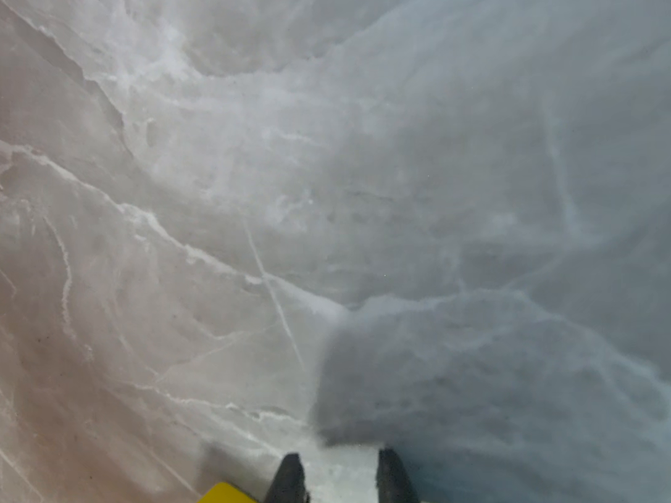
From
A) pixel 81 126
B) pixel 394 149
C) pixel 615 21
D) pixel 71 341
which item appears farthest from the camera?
pixel 71 341

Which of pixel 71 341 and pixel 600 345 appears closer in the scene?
pixel 600 345

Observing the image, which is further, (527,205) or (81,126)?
(81,126)

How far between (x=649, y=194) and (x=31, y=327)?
0.645 ft

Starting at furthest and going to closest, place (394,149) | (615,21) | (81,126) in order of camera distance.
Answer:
(81,126)
(394,149)
(615,21)

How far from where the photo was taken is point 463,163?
0.079 metres

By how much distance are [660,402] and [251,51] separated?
10.5 centimetres

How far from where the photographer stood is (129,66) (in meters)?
0.115

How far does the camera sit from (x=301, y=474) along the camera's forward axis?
0.313ft

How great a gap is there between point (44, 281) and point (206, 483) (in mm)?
90

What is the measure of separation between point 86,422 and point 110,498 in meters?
0.028

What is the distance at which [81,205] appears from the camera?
0.135 m

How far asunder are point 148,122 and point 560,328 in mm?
112

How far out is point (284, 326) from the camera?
0.106 m

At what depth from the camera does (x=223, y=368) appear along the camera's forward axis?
0.388 feet

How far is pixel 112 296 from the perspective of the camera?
136 millimetres

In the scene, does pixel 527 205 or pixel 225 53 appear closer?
pixel 527 205

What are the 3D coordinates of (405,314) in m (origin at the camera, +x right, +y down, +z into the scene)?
(0.015, 0.013, 0.090)

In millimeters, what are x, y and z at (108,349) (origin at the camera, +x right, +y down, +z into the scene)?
(-76, 30, 142)

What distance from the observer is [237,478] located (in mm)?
123

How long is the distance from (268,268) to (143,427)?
77 millimetres

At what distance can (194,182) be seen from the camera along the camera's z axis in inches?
4.39

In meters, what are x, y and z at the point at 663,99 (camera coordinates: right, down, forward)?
(0.052, -0.022, 0.064)
